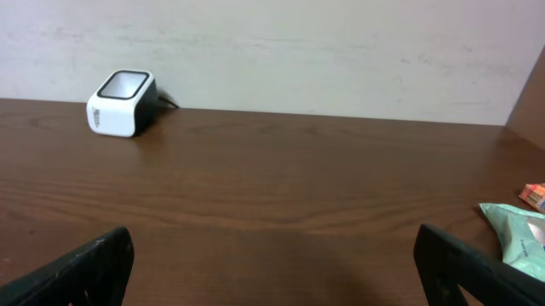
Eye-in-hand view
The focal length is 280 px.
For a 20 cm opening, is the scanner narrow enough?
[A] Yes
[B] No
A
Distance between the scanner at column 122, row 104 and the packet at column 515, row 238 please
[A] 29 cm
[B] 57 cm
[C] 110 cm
B
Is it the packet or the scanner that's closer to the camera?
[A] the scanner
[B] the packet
B
